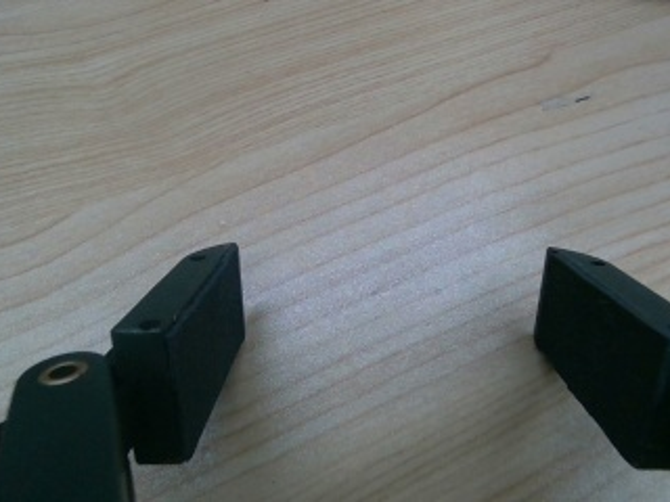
- the surface at x=627, y=245 camera range: 11.7 cm
- the surface at x=417, y=285 depth (from camera): 11.2 cm
- the surface at x=132, y=344 depth: 6.2 cm
